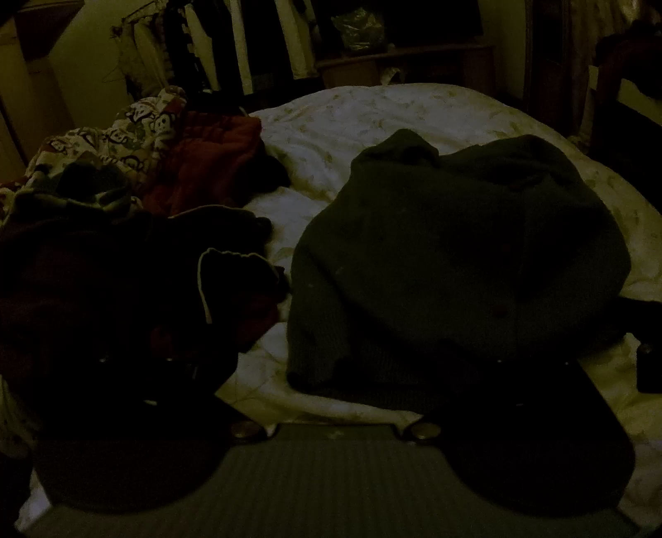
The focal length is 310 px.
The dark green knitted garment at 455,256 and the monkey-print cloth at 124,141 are 63 cm apart.
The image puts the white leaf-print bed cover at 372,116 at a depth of 78 cm.
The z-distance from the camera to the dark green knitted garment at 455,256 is 32 cm.
